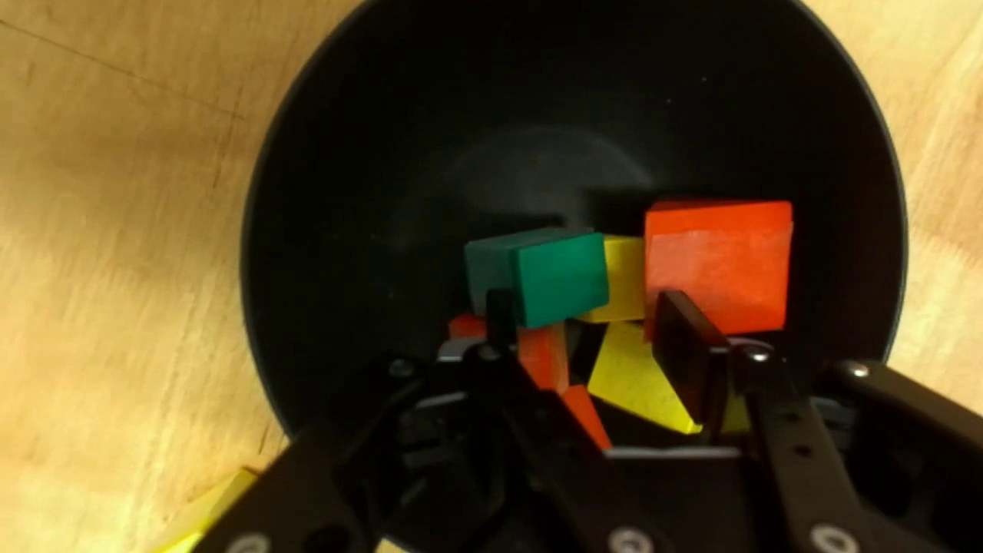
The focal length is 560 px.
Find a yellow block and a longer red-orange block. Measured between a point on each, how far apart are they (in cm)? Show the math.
Yellow block: at (623, 246), depth ≈ 17.7 cm
Longer red-orange block: at (718, 243), depth ≈ 16.7 cm
Offset across the image ≈ 2.6 cm
Depth offset = 17.7 - 16.7 = 1.0 cm
Straight-line distance = √(offset across the image² + depth offset²) = √(2.6² + 1.0²) = 2.8 cm
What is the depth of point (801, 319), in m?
0.180
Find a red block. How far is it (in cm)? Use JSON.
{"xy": [541, 340], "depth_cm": 17.2}
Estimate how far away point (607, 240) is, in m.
0.177
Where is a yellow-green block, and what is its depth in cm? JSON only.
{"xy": [189, 515], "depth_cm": 19.1}
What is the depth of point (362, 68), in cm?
14.4
